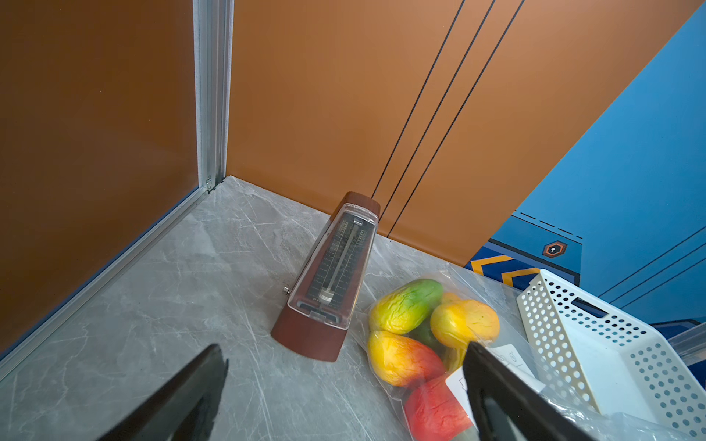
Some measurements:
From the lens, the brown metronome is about 287 mm away.
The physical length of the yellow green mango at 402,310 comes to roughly 121 mm.
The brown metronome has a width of 66 mm.
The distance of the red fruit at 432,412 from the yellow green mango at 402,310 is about 108 mm.
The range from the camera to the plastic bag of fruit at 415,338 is 338 mm.
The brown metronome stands 200 mm high.
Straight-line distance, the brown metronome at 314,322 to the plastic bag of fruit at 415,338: 148 mm.
